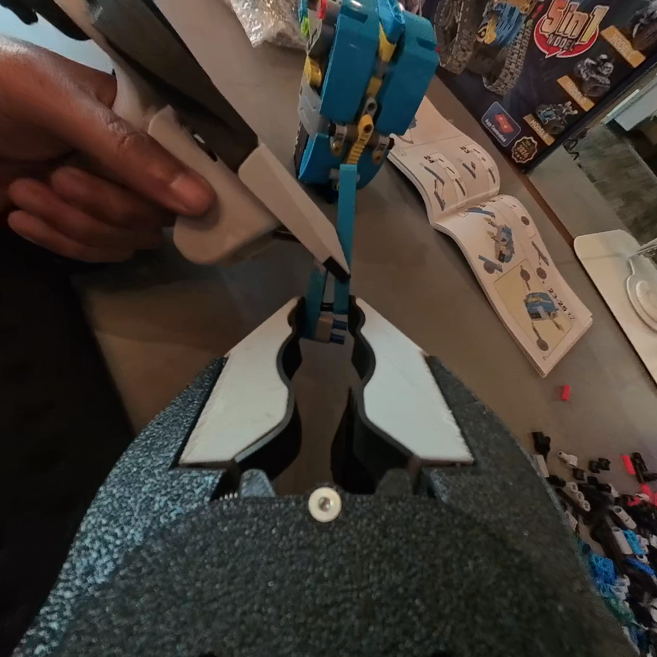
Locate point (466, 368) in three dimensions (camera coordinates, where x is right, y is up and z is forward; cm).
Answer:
(12.0, -3.4, 23.8)

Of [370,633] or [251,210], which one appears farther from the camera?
[251,210]

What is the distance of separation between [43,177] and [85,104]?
0.155 ft

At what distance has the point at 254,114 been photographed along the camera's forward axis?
258 mm

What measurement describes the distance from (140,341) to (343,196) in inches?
5.65

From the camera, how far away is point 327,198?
0.249 meters

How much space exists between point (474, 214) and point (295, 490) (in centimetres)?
31.0

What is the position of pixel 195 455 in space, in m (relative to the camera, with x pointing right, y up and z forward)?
(-0.031, -0.030, 0.064)

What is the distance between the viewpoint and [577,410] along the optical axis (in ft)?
0.865

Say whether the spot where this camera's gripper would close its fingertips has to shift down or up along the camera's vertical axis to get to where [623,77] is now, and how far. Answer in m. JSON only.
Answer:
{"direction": "up", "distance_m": 0.236}

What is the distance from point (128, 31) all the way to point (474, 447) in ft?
0.499

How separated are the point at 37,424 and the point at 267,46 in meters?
0.394

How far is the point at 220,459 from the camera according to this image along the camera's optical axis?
0.207ft

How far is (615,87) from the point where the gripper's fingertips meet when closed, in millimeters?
398

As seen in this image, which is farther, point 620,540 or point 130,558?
point 620,540

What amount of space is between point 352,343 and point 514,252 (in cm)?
22.4

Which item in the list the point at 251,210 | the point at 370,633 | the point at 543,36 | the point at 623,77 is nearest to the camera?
the point at 370,633

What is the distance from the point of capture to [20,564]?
10.8 centimetres

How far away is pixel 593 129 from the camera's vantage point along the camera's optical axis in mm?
2444

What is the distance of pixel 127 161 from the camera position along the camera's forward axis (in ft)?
0.344

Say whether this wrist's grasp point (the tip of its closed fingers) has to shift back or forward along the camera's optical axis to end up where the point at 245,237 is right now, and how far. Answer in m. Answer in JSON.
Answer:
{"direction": "back", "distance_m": 0.029}

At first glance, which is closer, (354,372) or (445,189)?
(354,372)

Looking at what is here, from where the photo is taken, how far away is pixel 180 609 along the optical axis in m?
0.040

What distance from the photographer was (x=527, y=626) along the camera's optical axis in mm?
38

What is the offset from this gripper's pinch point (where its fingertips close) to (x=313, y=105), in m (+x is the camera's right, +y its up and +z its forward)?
(-0.009, 0.135, 0.034)

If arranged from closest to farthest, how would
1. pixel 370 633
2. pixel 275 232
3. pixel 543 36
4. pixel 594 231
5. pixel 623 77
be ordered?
pixel 370 633
pixel 275 232
pixel 623 77
pixel 543 36
pixel 594 231

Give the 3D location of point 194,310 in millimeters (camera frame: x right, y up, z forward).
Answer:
(-89, 12, 182)
